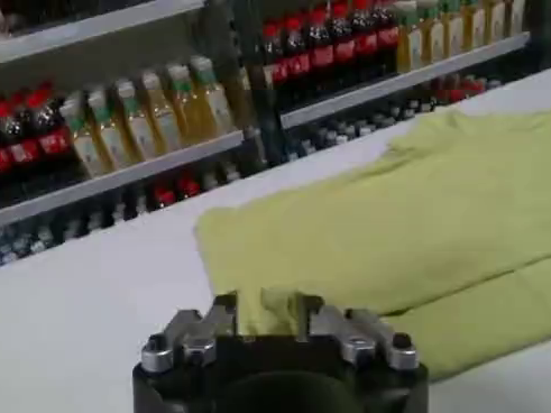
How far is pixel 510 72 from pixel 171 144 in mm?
1200

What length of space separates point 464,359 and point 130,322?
25.1 cm

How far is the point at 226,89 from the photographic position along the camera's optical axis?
991mm

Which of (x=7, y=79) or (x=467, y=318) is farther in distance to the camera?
(x=7, y=79)

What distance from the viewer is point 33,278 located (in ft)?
1.337

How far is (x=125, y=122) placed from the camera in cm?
94.0

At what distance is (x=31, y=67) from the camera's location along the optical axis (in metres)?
1.026

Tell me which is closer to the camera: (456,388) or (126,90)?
(456,388)

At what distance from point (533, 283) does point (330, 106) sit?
2.856 ft

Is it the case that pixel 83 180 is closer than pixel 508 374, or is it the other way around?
pixel 508 374

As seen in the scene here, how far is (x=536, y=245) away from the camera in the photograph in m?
0.301

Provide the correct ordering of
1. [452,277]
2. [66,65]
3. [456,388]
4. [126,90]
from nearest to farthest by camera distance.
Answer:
[456,388] → [452,277] → [126,90] → [66,65]

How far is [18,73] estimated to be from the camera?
40.10 inches

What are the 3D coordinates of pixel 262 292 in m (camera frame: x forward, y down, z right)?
(0.308, 0.072, -0.012)

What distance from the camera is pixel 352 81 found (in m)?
1.109

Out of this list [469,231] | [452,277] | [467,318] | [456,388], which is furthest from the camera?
[469,231]

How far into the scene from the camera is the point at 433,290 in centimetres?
28.0

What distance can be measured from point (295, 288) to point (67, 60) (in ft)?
3.613

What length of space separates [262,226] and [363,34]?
2.844ft

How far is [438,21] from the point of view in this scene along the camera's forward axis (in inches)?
44.22

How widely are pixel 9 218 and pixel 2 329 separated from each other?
660 millimetres

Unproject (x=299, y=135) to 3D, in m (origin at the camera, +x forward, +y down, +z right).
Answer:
(1.283, -0.243, 0.077)

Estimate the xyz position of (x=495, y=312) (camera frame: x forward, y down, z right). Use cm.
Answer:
(25.1, 6.9, 14.2)
